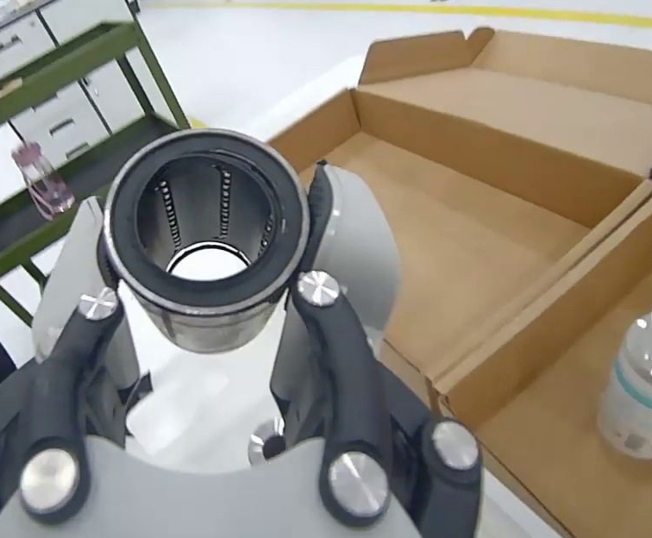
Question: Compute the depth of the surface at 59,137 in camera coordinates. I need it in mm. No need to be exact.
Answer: 1735 mm

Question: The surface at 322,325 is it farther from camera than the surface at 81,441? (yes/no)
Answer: yes

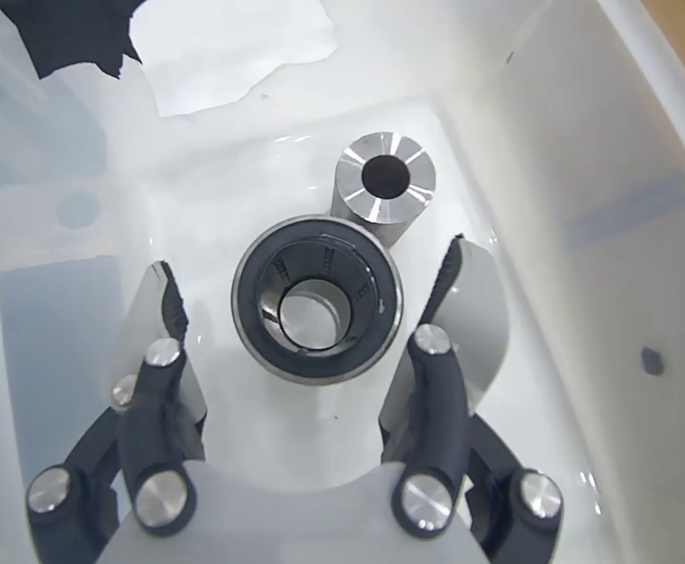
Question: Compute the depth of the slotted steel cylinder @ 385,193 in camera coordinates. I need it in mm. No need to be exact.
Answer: 138 mm

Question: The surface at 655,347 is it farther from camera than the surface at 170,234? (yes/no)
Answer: no

